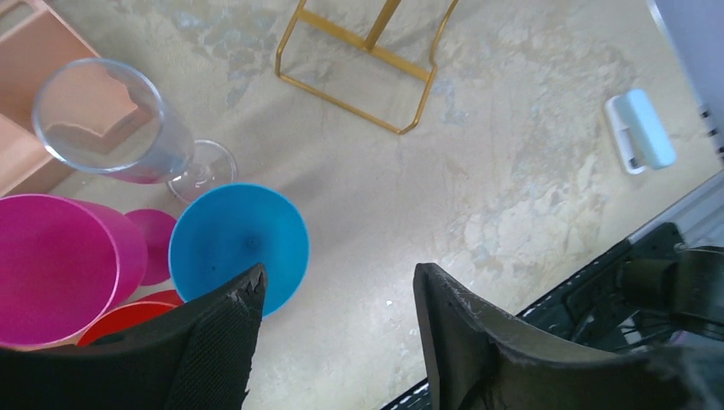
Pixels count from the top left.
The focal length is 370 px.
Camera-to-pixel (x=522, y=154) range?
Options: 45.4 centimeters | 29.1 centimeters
45.4 centimeters

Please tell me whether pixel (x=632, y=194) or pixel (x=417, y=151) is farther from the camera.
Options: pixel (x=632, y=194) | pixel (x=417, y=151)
pixel (x=632, y=194)

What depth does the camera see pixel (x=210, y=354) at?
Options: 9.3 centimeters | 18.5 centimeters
9.3 centimeters

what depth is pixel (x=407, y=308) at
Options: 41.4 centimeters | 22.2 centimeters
41.4 centimeters

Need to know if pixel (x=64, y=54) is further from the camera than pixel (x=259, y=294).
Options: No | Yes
Yes

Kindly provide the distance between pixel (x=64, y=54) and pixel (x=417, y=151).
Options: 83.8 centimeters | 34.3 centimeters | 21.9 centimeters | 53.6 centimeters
34.3 centimeters

